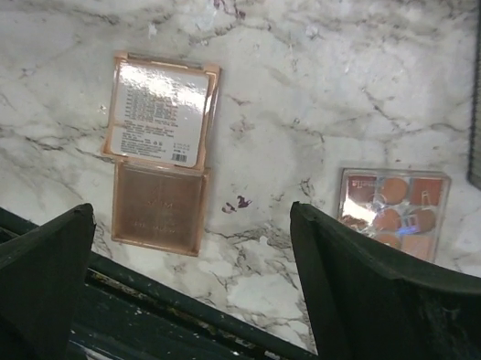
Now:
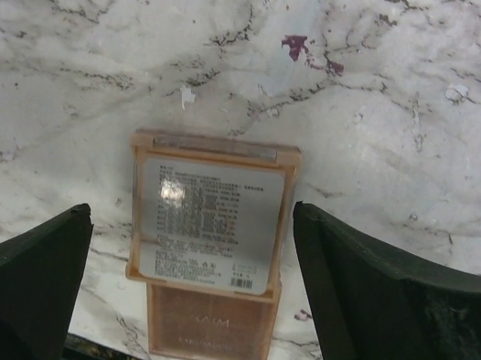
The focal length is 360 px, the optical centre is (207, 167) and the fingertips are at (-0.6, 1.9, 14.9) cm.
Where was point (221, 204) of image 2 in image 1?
[168, 97]
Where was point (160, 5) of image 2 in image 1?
out of view
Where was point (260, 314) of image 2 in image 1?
[194, 194]
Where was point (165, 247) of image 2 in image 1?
[129, 129]
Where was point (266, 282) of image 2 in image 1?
[196, 156]
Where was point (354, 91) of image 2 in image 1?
[252, 30]
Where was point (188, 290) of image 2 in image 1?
[143, 170]
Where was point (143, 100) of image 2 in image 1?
[124, 32]
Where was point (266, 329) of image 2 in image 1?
[199, 210]
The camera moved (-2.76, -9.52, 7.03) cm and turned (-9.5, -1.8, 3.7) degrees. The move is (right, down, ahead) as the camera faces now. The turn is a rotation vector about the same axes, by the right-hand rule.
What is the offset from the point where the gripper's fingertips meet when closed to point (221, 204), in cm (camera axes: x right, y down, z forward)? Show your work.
Match in image 1: (168, 97)
Lens distortion: small
Without the rotation = (168, 97) rotated by (9.5, 1.8, -3.7) degrees = (171, 35)
Disparity in y = 35 - 204 = -169 px
Pixels from centre = 35 - 167 = -132 px
Depth = (focal length × move down - pixels from centre × move ahead) / disparity = (360 × (-9.52) - (-132) × 7.03) / (-169) = (-3427.2 - (-927.96)) / (-169) = -2499.24 / (-169) = 14.8 cm
Right of the camera = (x - centre x) × depth / focal length = (221 - 207) × 14.8 / 360 = 0.6 cm
Down from the camera = (y - centre y) × depth / focal length = (204 - 167) × 14.8 / 360 = 1.5 cm
Offset = (right, down, depth) - fingertips = (0.6, 1.5, 14.8) - (-0.6, 1.9, 14.9) = (1.2, -0.4, -0.1) cm
Is that point where the fingertips would close? yes
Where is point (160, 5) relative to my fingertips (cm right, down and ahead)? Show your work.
Match in image 1: out of view, so can't triangulate
Depth ≈ 13.2 cm
Right of the camera = (x - centre x) × depth / focal length = (160 - 207) × 13.2 / 360 = -1.7 cm
Down from the camera = (y - centre y) × depth / focal length = (5 - 167) × 13.2 / 360 = -5.9 cm
Offset = (right, down, depth) - fingertips = (-1.7, -5.9, 13.2) - (-0.6, 1.9, 14.9) = (-1.1, -7.8, -1.7) cm
Is that point where the fingertips would close? no
